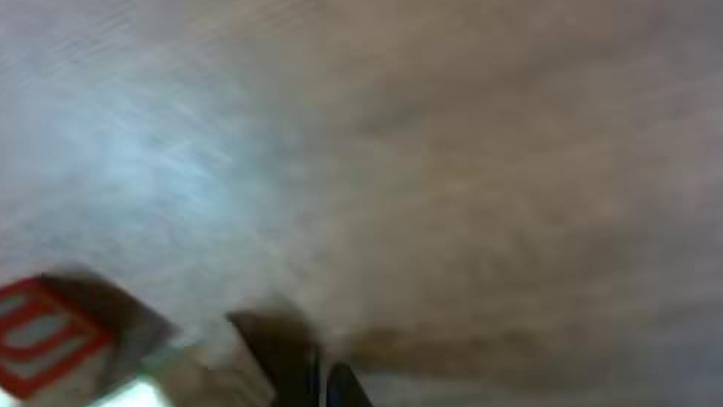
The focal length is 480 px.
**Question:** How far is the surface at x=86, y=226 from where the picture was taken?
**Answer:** I'd estimate 0.111 metres.

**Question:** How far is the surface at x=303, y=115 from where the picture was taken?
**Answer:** I'd estimate 0.096 metres.

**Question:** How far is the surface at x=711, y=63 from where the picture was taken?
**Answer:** I'd estimate 0.081 metres.

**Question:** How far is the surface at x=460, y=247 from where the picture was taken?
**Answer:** I'd estimate 0.094 metres.

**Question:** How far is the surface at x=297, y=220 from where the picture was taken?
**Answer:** I'd estimate 0.100 metres.

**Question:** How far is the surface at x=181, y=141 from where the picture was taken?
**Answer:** I'd estimate 0.102 metres.

